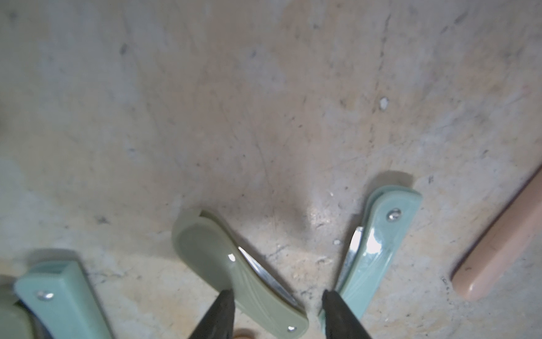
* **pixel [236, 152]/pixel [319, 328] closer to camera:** pixel [236, 152]
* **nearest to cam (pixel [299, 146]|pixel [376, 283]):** pixel [299, 146]
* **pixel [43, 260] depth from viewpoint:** 3.5in
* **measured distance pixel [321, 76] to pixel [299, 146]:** 1.0in
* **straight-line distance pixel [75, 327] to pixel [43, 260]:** 1.3in
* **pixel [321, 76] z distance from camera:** 2.9in
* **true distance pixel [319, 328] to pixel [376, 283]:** 2.2in
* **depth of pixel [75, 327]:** 3.7in
